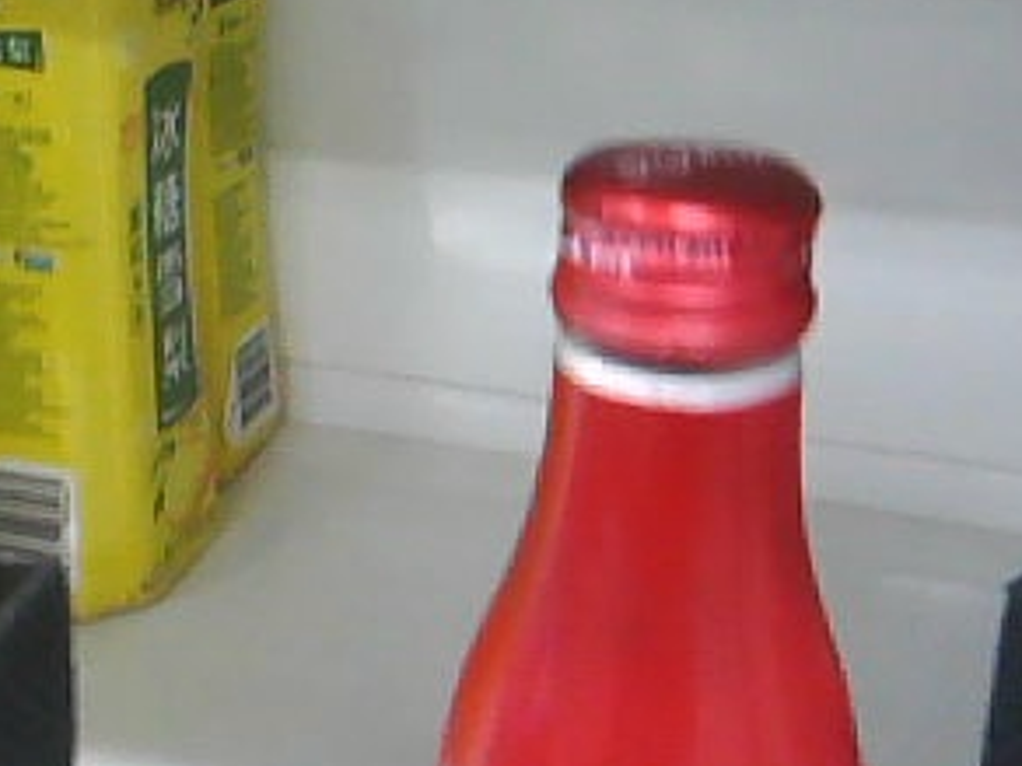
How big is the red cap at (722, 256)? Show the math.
Physical size: about 2.6 cm
Edges: (560, 245), (811, 262)
Size in pixels = sqrt((811 - 560)^2 + (262 - 245)^2) = 252 px
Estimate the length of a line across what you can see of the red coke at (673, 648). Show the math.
Physical size: about 4.1 cm
Edges: (474, 648), (834, 648)
Size in pixels = 834 - 474 = 360 px
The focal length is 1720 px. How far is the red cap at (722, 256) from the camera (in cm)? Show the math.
Depth = focal length * physical size / size in pixels = 1720 * 2.6 / 252 = 17.7 cm
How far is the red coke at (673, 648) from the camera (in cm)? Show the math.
Depth = focal length * physical size / size in pixels = 1720 * 4.1 / 360 = 19.6 cm
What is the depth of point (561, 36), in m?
0.483
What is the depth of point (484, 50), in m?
0.491
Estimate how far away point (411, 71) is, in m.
0.498
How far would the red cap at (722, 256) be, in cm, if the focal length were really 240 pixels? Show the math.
Depth = focal length * physical size / size in pixels = 240 * 2.6 / 252 = 2.5 cm
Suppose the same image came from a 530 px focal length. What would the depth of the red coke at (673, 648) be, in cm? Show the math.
Depth = focal length * physical size / size in pixels = 530 * 4.1 / 360 = 6.0 cm
